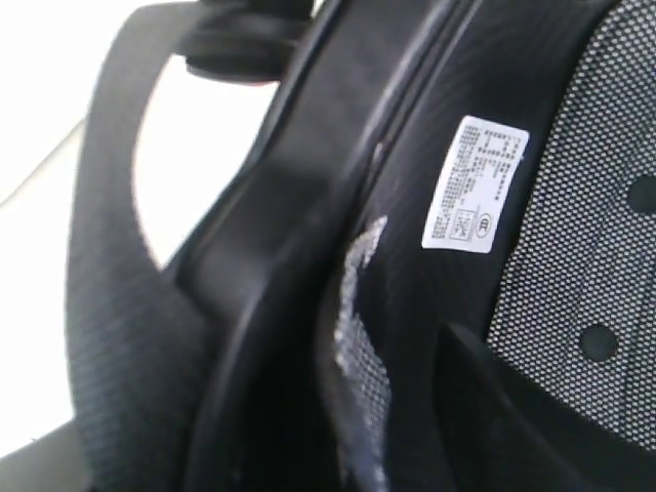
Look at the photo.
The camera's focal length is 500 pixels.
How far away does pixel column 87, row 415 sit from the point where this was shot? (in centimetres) 6.7 centimetres.
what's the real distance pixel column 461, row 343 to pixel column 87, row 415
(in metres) 0.069 metres.
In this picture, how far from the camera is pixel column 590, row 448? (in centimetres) 6.9 centimetres.
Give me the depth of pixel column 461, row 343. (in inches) 4.1 inches.
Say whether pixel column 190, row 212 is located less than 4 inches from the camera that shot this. No.
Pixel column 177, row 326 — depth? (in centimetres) 7.3 centimetres.
